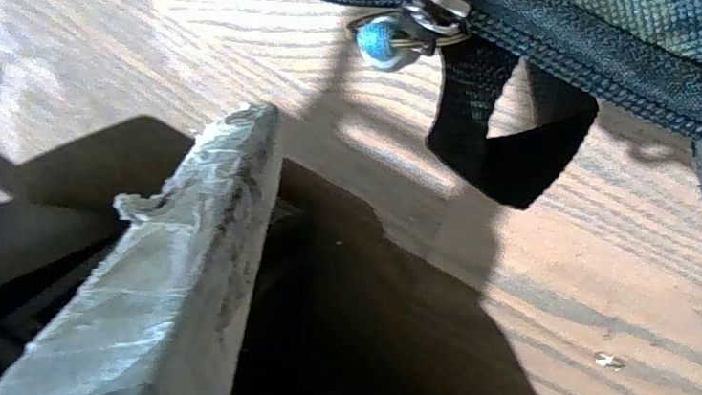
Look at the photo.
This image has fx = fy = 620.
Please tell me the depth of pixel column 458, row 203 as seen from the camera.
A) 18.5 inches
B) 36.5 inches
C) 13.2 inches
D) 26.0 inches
C
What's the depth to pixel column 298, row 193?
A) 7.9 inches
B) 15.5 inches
B
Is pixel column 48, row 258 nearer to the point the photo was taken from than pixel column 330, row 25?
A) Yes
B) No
B
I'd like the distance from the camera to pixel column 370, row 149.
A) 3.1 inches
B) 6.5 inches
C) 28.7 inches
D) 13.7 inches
D
